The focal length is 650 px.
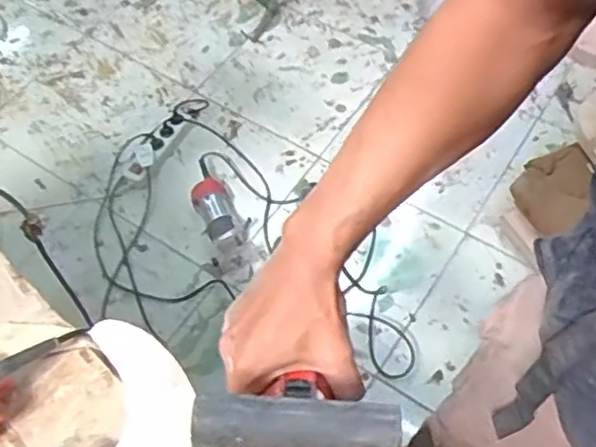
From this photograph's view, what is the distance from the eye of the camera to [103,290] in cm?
141.8

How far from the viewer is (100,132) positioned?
1585 mm

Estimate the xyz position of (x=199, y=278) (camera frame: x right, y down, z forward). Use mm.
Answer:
(-209, 117, 1382)

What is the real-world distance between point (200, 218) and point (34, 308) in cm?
86.3

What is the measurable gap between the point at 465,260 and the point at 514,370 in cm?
83.6

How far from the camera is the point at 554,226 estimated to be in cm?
133.7

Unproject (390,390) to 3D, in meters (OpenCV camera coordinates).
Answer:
(0.184, 0.329, 1.282)

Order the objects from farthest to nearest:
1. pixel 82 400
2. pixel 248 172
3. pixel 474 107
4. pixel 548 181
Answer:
1. pixel 248 172
2. pixel 548 181
3. pixel 82 400
4. pixel 474 107

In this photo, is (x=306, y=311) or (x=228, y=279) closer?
(x=306, y=311)

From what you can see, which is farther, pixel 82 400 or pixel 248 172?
pixel 248 172

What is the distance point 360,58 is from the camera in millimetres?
1716

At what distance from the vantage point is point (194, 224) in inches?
58.39

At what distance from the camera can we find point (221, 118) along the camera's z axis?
161.6cm

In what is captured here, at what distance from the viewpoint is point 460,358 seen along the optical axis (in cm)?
130.4

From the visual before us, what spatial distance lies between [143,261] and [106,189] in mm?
229

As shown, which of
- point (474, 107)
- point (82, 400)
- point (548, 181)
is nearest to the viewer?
point (474, 107)

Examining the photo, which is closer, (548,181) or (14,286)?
(14,286)

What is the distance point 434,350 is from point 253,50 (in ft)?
3.073

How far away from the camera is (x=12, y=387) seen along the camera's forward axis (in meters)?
0.591

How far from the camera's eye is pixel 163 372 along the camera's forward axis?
0.549 meters

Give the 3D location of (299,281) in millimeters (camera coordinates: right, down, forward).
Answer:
(1, 41, 461)

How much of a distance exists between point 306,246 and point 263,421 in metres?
0.134

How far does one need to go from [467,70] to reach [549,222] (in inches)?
40.04
